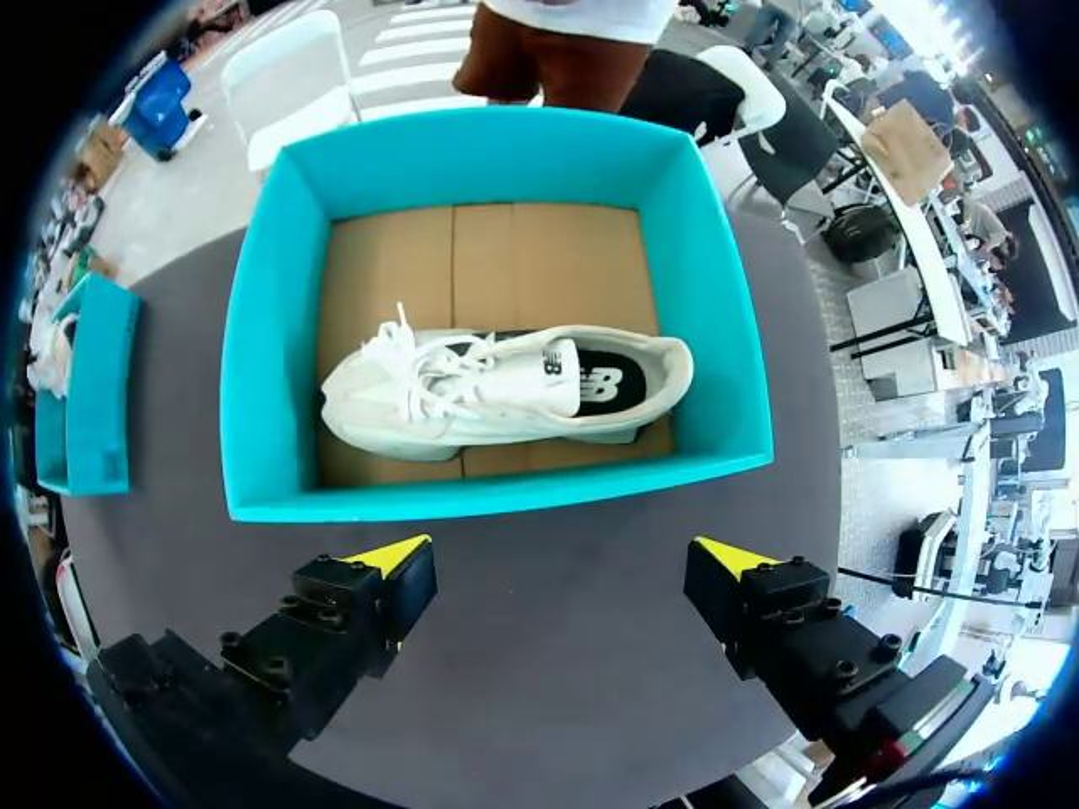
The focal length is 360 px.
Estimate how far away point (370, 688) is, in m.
0.264
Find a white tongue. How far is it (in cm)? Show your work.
Position in the image: (542, 380)
Edges: (471, 378), (579, 378)
Span in pixels = 579 - 471 = 108 px
True span ~ 7.1 cm
Distance = focal length * true span / span in pixels = 360 * 7.1 / 108 = 23.7 cm
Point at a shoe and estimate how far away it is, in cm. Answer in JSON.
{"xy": [422, 395], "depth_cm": 22.2}
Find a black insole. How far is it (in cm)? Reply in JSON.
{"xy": [612, 380], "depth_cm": 27.4}
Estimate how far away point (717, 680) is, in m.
0.346
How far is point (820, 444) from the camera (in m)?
0.407
